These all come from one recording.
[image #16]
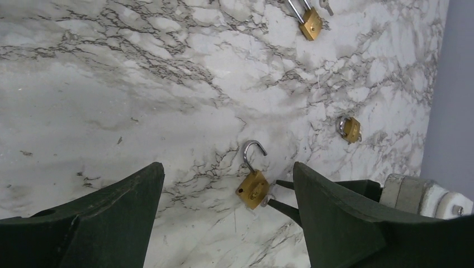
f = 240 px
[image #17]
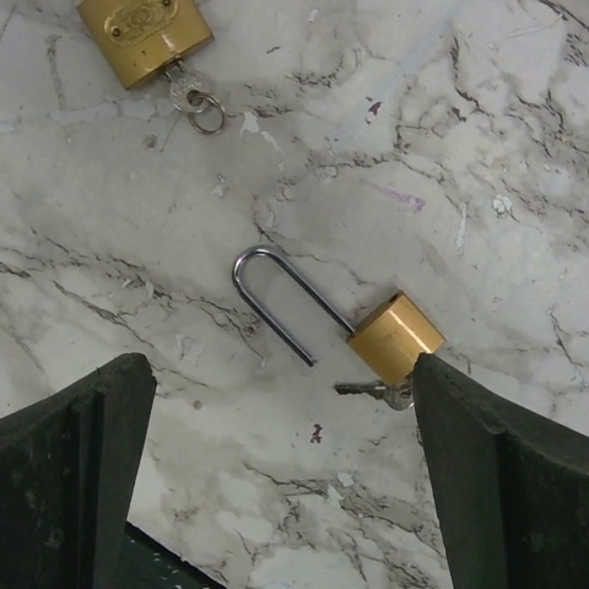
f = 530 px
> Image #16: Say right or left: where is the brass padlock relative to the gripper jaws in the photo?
right
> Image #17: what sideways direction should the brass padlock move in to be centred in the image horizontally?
right
